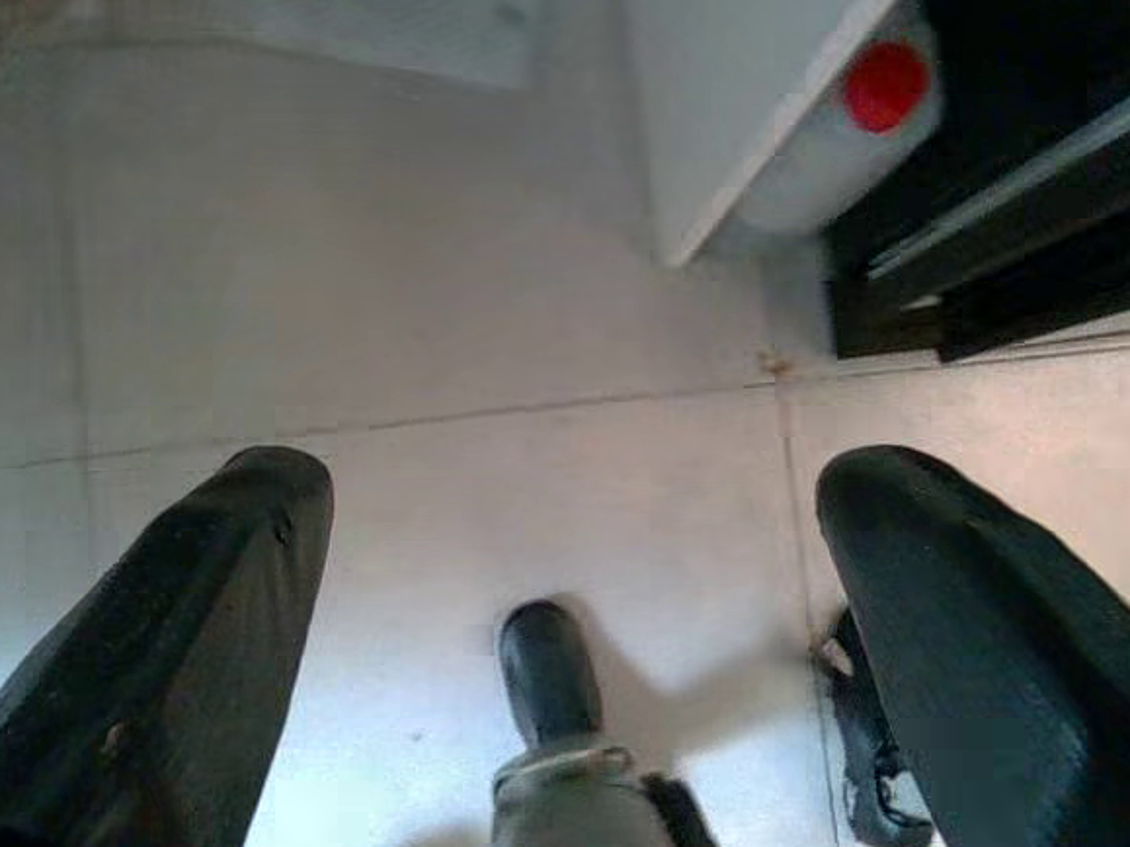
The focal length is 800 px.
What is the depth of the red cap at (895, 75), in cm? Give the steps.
Actual size ≈ 4.9 cm
Endpoints: (853, 118), (918, 53)
Size in pixels = sqrt((918 - 853)^2 + (118 - 53)^2) = 92 px
Depth = focal length * actual size / size in pixels = 800 * 4.9 / 92 = 42.6 cm
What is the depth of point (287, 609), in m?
0.086
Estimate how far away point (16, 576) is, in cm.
60.1
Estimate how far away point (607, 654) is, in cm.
63.0
